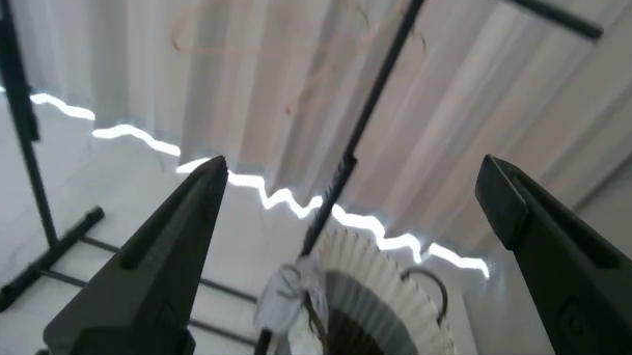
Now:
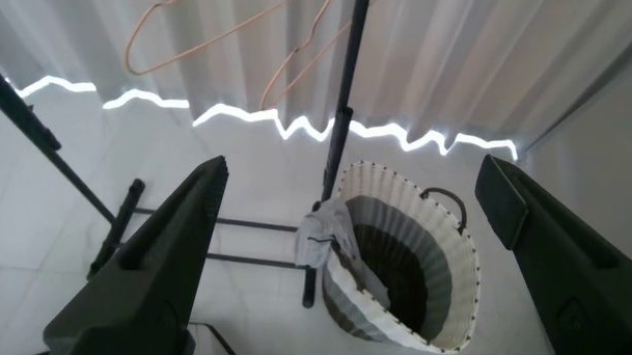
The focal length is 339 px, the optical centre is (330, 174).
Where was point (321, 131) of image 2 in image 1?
[303, 206]
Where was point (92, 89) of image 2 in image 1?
[88, 117]
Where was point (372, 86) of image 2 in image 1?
[361, 176]
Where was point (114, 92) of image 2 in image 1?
[109, 122]
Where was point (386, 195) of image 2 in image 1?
[363, 274]
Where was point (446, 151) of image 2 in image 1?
[420, 259]
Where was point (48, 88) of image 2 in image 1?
[42, 106]
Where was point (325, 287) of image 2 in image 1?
out of view
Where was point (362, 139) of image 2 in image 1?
[340, 225]
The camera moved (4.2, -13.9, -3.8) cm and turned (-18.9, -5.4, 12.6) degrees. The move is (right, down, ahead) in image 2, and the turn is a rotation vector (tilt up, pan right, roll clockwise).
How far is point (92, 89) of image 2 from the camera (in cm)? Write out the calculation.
Same point in image 1: (88, 117)
Lens distortion: small
Without the rotation = (88, 117) rotated by (18.9, 5.4, -12.6) degrees = (96, 55)
Disparity in y = 55 - 89 = -34 px
Pixels from centre = 55 - 174 = -119 px
Depth = (focal length · move down - pixels from centre · move ahead) / disparity = (339 · (-13.9) - (-119) · (-3.8)) / (-34) = (-4712.1 - 452.2) / (-34) = -5164.3 / (-34) = 151.9 cm
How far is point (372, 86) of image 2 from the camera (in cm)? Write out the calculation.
Same point in image 1: (361, 176)
Lens distortion: small
Without the rotation = (361, 176) rotated by (18.9, 5.4, -12.6) degrees = (383, 49)
Disparity in y = 49 - 86 = -37 px
Pixels from centre = 49 - 174 = -125 px
Depth = (focal length · move down - pixels from centre · move ahead) / disparity = (339 · (-13.9) - (-125) · (-3.8)) / (-37) = (-4712.1 - 475) / (-37) = -5187.1 / (-37) = 140.2 cm
